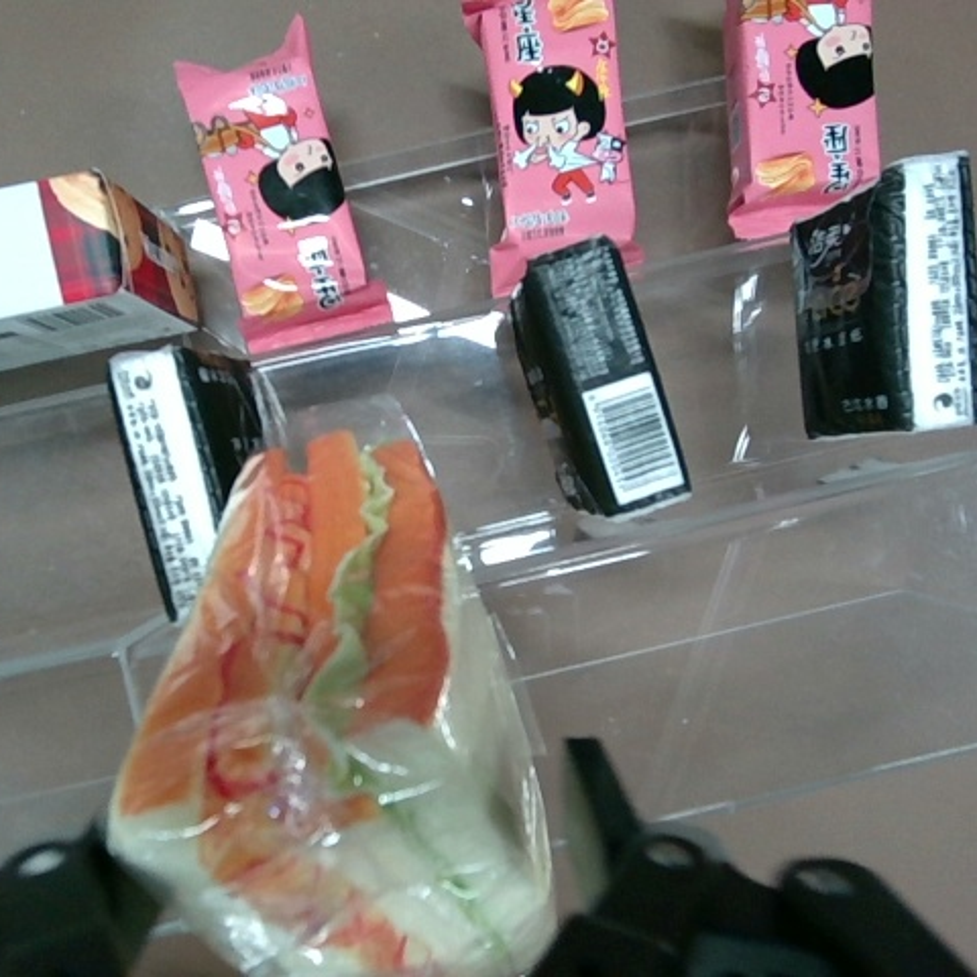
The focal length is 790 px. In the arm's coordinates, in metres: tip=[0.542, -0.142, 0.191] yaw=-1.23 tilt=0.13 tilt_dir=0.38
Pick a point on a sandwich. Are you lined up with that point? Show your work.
Sandwich: at (312, 691)
Where the gripper would land: (385, 759)
Gap right in the picture ~ -0.007 m
Gap up in the picture ~ 0.025 m
Picture right, in the arm's axes = (cos(yaw), sin(yaw)) = (cos(-1.23), sin(-1.23)) = (0.334, -0.942)
Picture up, in the arm's axes = (-sin(yaw), cos(yaw)) = (0.942, 0.334)
Move = gap right * picture right + gap up * picture up = -0.007 * (0.334, -0.942) + 0.025 * (0.942, 0.334) = (0.021, 0.015) m
New position = tip + move = (0.542, -0.142) + (0.021, 0.015) = (0.563, -0.127) m
Length of the move = sqrt(0.021**2 + 0.015**2) = 0.026 m
Lined up (within 0.02 m)? 0.026 >= 0.02, so no
